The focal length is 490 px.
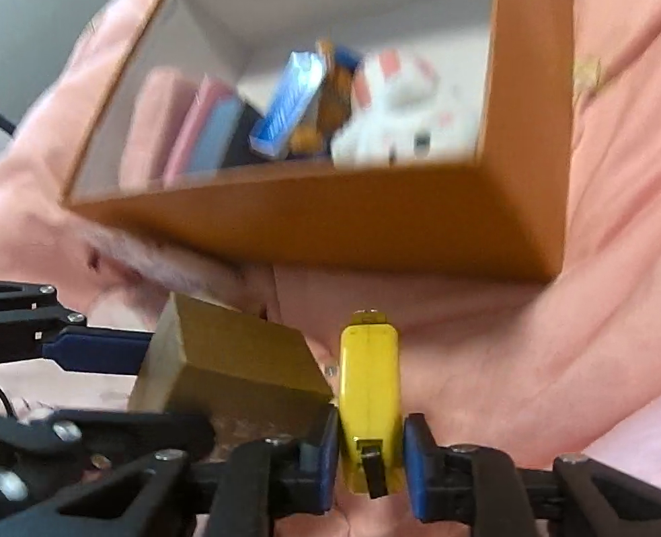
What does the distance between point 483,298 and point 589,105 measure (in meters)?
0.118

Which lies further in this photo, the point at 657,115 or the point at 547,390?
the point at 657,115

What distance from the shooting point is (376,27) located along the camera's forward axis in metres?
0.344

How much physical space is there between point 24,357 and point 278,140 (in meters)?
0.163

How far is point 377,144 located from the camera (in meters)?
0.223

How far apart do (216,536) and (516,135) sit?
0.145 metres

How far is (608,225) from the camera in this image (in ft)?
0.635

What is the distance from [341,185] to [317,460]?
9.8 centimetres

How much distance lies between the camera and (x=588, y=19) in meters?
0.238

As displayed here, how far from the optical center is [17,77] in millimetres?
1101

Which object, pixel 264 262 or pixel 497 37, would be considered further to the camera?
pixel 264 262

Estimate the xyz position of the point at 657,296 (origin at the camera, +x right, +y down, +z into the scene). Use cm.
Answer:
(11.3, 0.8, 14.9)

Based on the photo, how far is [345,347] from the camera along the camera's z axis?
0.140m

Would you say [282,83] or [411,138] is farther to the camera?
[282,83]

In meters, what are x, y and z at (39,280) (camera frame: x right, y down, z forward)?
(-0.220, 0.006, 0.335)

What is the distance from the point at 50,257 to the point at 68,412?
9.88 inches

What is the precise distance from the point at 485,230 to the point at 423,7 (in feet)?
0.756

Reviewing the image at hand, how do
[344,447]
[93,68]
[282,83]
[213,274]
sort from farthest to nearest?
[93,68], [213,274], [282,83], [344,447]

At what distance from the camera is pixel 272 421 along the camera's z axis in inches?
6.44

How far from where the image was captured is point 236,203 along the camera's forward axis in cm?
21.1

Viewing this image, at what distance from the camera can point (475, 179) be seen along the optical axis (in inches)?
5.47

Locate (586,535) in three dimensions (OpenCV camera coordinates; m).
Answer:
(0.036, 0.038, 0.058)

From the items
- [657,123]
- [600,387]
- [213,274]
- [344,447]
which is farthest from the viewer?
[213,274]
